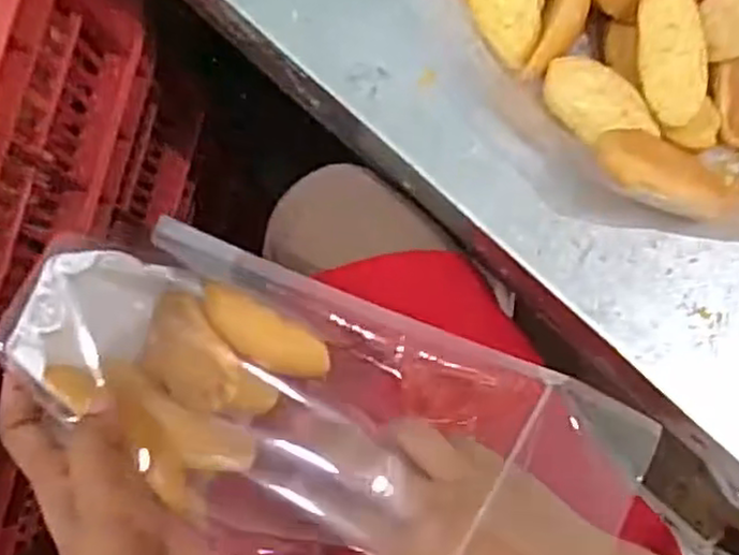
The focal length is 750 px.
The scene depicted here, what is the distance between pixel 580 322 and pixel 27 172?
34.4 centimetres

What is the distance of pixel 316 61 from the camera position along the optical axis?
0.467 metres

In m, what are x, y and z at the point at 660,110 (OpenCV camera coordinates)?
(0.166, -0.094, 0.420)

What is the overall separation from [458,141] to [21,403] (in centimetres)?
26.4

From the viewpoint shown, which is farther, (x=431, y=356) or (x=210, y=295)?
(x=210, y=295)

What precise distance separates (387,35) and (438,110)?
0.170ft

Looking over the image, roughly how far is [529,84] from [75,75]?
31.4cm

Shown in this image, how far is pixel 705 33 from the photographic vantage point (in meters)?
0.421

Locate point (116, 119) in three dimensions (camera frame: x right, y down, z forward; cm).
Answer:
(-16.7, -10.3, 58.9)

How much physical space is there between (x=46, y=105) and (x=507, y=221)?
0.957ft

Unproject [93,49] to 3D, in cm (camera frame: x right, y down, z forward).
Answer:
(-17.3, -14.4, 57.2)

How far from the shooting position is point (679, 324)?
16.67 inches

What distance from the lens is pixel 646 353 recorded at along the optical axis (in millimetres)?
420

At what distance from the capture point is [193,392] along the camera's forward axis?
1.366ft

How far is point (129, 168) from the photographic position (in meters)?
0.638

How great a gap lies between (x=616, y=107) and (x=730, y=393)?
17.9cm

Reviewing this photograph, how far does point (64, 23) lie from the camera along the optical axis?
529 millimetres

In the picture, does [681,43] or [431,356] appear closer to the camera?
[431,356]

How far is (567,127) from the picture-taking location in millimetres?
427

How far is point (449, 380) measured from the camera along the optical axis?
0.370 metres
